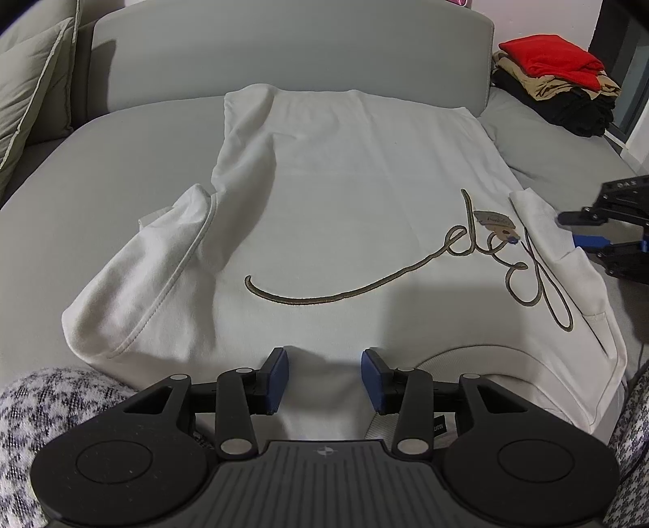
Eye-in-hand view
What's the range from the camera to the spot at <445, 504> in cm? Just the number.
4.1
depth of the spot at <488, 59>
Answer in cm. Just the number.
38.2
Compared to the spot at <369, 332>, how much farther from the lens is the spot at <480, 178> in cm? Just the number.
13.9
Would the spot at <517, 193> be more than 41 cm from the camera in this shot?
no
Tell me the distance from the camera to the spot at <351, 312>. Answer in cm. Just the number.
17.7
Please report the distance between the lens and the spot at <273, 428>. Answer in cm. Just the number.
13.2
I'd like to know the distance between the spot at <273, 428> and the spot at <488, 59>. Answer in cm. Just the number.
64.8
